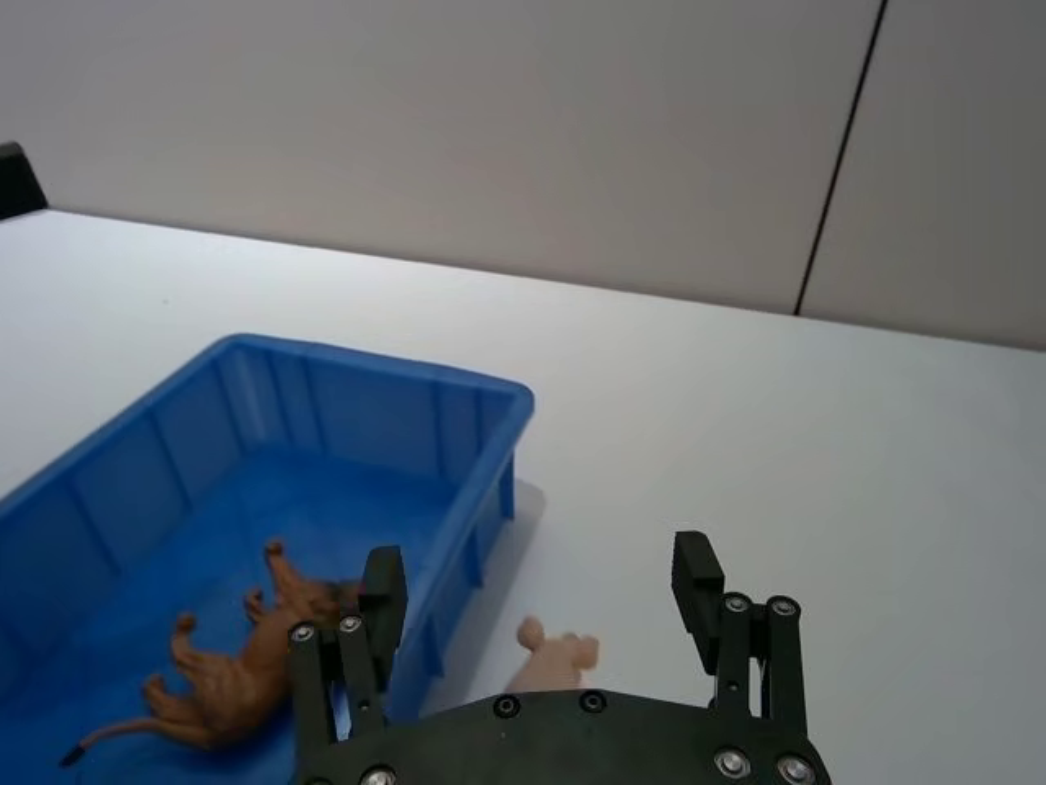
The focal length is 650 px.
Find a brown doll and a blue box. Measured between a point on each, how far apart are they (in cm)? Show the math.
Brown doll: pixel (237, 690), depth ≈ 23.9 cm
Blue box: pixel (332, 450), depth ≈ 37.2 cm
Difference in the image plane ≈ 7.8 cm
Depth difference = 37.2 - 23.9 = 13.3 cm
Total distance = √(difference in the image plane² + depth difference²) = √(7.8² + 13.3²) = 15.4 cm
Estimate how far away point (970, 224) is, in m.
0.461
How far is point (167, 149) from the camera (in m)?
0.619
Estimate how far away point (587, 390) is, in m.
0.441
